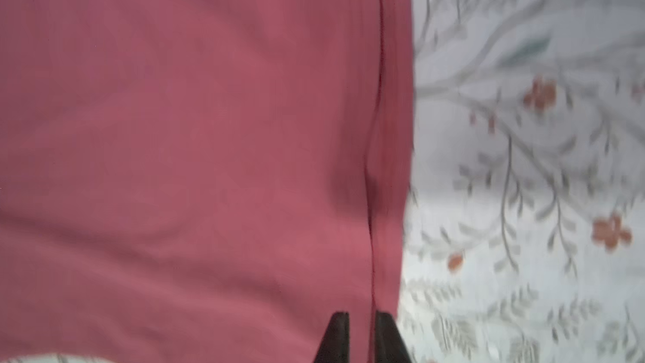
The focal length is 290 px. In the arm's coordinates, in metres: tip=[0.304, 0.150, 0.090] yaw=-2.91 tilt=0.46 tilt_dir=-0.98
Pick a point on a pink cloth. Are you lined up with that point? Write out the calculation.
Pink cloth: at (183, 93)
Going straight down, the gripper lands at: (381, 253)
Offset right in the image ~ -0.120 m
Offset up in the image ~ 0.089 m
Image right, in the arm's axes = (cos(yaw), sin(yaw)) = (cos(-2.91), sin(-2.91)) = (-0.973, -0.230)
Image up, in the arm's axes = (-sin(yaw), cos(yaw)) = (0.230, -0.973)
Move = offset right * image right + offset up * image up = -0.120 * (-0.973, -0.230) + 0.089 * (0.230, -0.973) = (0.137, -0.059) m
Target = tip + move = (0.304, 0.150) + (0.137, -0.059) = (0.441, 0.091) m
Length of the move = sqrt(0.137**2 + (-0.059)**2) = 0.149 m
Lined up (within 0.02 m)? 0.149 >= 0.02, so no
